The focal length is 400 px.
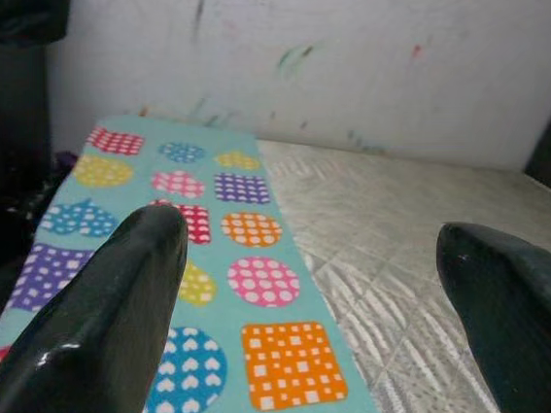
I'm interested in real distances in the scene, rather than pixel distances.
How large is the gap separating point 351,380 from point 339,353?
0.048m

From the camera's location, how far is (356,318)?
681 millimetres

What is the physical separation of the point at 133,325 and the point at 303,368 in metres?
0.546

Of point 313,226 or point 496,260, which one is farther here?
point 313,226

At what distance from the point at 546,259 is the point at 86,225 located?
784 millimetres

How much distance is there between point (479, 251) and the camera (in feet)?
0.275

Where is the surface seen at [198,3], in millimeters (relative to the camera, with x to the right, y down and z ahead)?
(-226, -599, 1168)

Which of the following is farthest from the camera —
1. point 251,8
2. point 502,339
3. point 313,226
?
point 251,8

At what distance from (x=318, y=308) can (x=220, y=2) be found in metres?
0.960

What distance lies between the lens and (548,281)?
2.65 inches

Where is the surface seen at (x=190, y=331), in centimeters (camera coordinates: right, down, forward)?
(-12.4, 18.5, 58.4)

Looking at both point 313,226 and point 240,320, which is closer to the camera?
point 240,320

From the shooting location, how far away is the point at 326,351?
0.603 metres

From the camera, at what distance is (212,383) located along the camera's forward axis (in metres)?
0.518

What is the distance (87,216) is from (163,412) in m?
0.437

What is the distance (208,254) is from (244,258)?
0.069 metres

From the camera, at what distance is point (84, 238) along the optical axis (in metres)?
0.712

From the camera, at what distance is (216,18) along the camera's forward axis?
1.198 meters

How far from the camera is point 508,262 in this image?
0.075 metres

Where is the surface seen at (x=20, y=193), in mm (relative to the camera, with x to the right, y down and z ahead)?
(-586, -29, 927)

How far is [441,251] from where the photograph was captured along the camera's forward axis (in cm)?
10.1

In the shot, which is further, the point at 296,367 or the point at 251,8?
the point at 251,8

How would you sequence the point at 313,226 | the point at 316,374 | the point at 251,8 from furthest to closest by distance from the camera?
the point at 251,8, the point at 313,226, the point at 316,374
